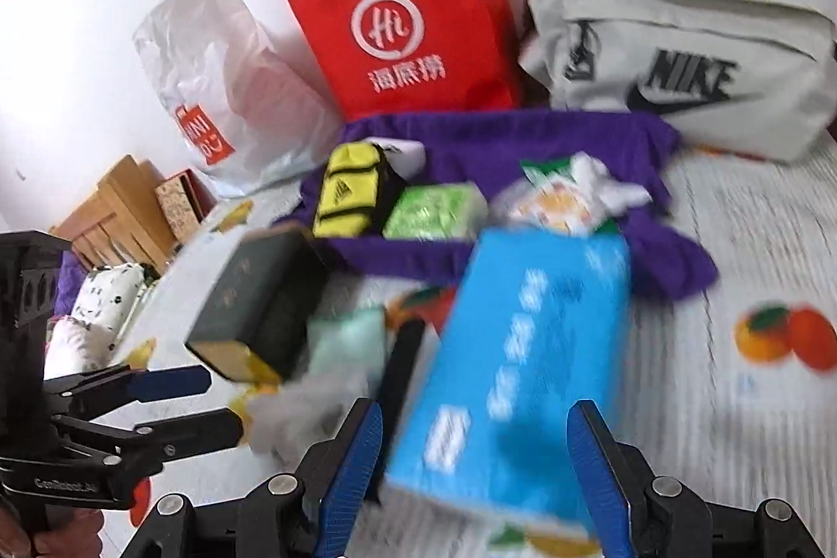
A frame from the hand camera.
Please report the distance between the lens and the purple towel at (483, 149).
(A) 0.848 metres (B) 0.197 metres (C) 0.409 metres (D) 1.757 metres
C

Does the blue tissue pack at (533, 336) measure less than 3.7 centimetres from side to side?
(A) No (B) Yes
A

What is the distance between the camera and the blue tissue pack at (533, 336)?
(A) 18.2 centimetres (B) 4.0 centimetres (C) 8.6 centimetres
A

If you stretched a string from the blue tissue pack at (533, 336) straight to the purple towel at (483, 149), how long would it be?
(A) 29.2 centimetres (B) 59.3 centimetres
A

